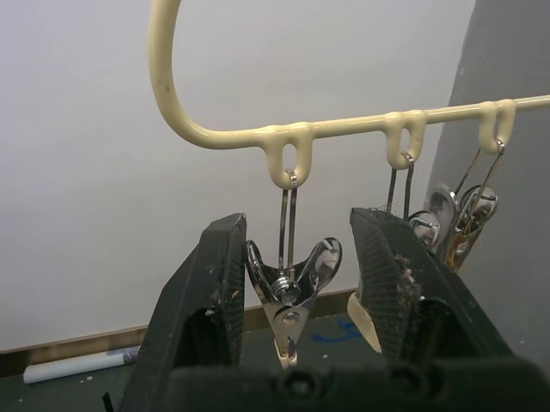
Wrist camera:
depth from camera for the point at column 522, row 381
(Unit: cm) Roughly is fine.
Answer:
5 centimeters.
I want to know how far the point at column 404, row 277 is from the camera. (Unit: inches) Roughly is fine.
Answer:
3 inches.
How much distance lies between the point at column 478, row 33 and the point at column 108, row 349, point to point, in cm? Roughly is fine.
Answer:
124 centimeters.
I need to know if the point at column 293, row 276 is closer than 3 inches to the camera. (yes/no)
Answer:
No.
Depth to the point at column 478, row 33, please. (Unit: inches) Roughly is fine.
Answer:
29 inches.
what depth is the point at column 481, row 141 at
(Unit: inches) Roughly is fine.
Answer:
7 inches.
